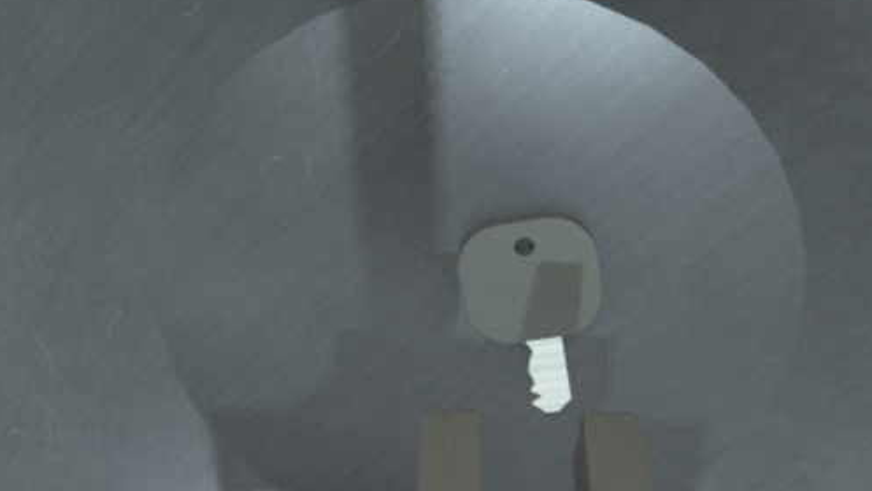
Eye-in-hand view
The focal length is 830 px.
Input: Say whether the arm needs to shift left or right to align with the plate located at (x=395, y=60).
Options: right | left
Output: left
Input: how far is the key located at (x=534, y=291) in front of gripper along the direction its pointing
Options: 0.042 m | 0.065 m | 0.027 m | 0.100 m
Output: 0.042 m
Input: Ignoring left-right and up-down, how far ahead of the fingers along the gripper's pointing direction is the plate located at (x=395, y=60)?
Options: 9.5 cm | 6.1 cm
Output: 6.1 cm
